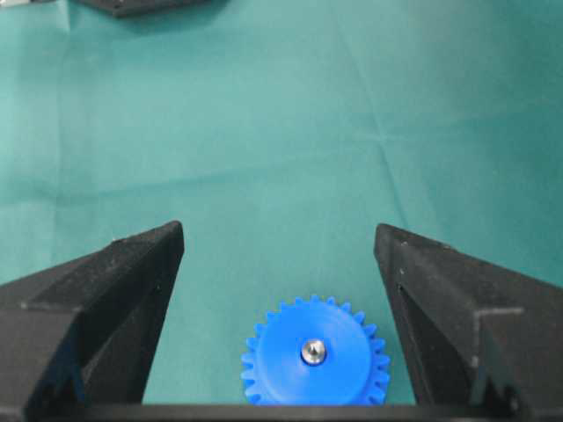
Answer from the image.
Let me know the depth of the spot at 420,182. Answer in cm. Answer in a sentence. The z-distance from the camera to the spot at 420,182 is 40 cm.
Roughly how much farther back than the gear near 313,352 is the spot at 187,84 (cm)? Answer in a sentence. The spot at 187,84 sits deeper in the scene than the gear near 313,352, by 18 cm.
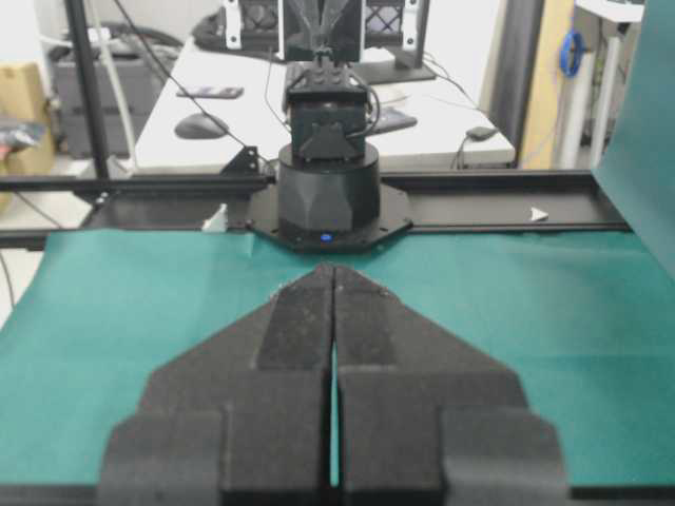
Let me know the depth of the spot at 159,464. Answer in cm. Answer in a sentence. The z-distance from the camera to the spot at 159,464 is 8 cm.
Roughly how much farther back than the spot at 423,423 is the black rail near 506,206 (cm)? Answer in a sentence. The black rail near 506,206 sits deeper in the scene than the spot at 423,423, by 81 cm.
